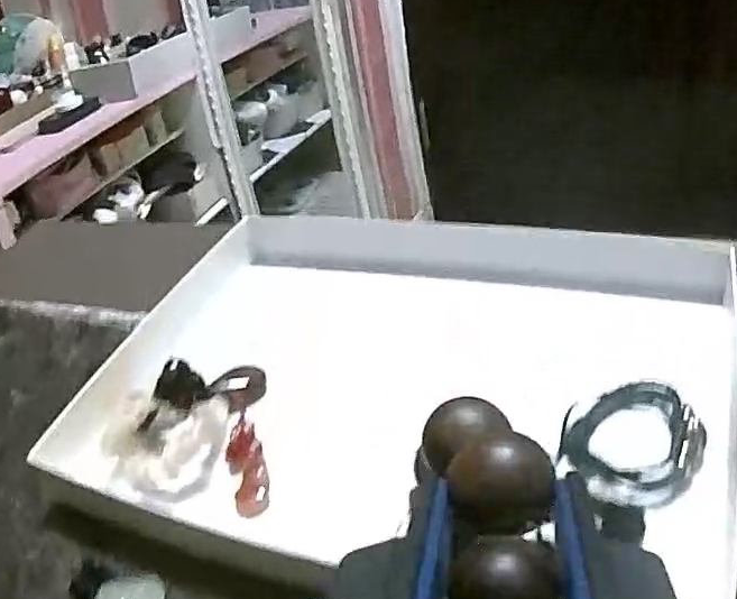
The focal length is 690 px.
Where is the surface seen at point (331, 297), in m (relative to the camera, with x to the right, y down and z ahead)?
(-0.024, -0.001, 0.449)

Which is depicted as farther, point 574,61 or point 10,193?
point 574,61

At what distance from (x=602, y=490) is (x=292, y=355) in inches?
7.99

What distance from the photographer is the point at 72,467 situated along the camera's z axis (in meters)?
0.348

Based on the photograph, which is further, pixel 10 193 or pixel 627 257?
pixel 10 193

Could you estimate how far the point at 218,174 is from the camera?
1885 millimetres

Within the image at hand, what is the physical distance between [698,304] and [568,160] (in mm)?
1588

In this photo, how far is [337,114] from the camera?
5.489 ft

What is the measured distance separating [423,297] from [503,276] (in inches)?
2.04

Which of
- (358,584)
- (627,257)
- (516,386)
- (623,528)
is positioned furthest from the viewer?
(627,257)

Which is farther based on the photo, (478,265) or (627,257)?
(478,265)

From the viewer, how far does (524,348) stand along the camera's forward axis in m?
0.373

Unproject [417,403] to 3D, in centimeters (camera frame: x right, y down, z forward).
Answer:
(2.5, 5.4, 35.5)

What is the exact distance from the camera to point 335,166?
263.5 centimetres

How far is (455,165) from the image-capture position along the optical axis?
2026 mm

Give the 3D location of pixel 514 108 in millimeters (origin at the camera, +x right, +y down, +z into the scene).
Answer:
(395, -537, 1846)

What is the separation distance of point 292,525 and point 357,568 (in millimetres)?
223

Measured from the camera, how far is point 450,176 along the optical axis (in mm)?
2056

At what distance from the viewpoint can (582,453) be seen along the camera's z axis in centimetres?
29.3

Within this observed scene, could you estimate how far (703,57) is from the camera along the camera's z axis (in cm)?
153.5

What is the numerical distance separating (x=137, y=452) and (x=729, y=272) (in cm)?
33.6

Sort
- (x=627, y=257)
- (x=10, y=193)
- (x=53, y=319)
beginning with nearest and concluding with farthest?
(x=627, y=257) < (x=53, y=319) < (x=10, y=193)

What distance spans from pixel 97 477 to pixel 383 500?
0.533 ft
